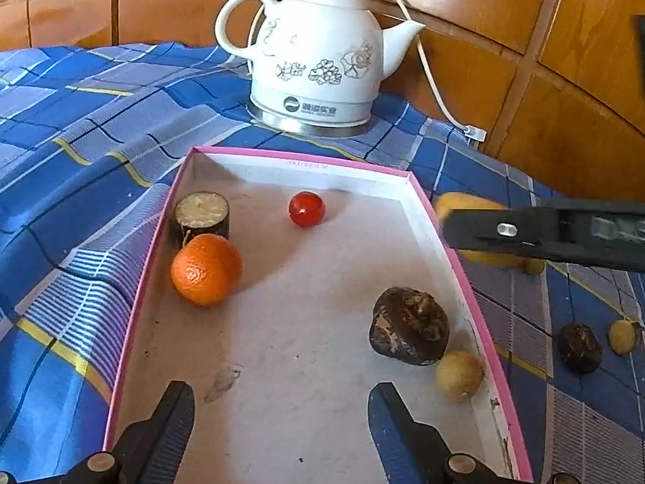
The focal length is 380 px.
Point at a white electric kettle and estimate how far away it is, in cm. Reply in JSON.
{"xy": [320, 59], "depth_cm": 32.6}
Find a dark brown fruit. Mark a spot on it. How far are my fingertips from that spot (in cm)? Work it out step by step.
Where the fingertips would meet: at (279, 388), depth ≈ 13.1 cm
Dark brown fruit: at (409, 327), depth ≈ 19.1 cm
Forward = object depth − fingertip depth = 19.1 − 13.1 = 6.0 cm
Right of the fingertips ≈ 6.9 cm
Down from the fingertips ≈ -1.5 cm
Distance = √(forward² + right² + down²) = √(6.0² + 6.9² + (-1.5)²) = 9.3 cm
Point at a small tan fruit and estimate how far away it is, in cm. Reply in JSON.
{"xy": [459, 375], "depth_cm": 17.7}
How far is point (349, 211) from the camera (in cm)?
29.4
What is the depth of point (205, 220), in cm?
22.4
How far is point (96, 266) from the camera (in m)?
0.21
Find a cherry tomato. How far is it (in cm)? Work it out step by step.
Pixel: (306, 208)
Edge pixels: (288, 209), (325, 209)
Size in pixels = 325 − 288 = 37 px
Physical size ≈ 2.7 cm
Depth = focal length × physical size ÷ size in pixels = 380 × 2.7 ÷ 37 = 27.7 cm
